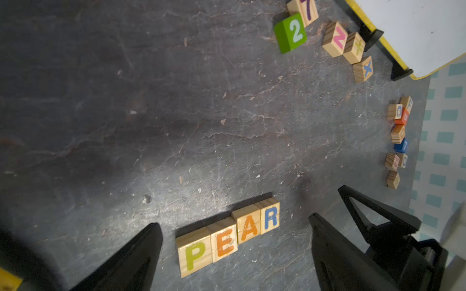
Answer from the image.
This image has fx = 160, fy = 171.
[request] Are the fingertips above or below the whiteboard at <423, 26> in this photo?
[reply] Below
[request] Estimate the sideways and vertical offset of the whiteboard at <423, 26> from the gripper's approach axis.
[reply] Right 0.288 m, up 0.123 m
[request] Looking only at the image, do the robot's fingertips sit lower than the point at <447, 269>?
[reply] No
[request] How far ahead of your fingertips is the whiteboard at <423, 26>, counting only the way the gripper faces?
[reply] About 0.233 m
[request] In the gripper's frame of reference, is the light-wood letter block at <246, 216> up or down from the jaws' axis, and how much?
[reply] Down 0.059 m
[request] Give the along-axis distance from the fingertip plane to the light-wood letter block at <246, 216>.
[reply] About 0.060 m
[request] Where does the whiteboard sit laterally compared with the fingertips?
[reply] Right 0.288 m
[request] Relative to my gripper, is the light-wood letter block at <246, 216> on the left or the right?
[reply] Right
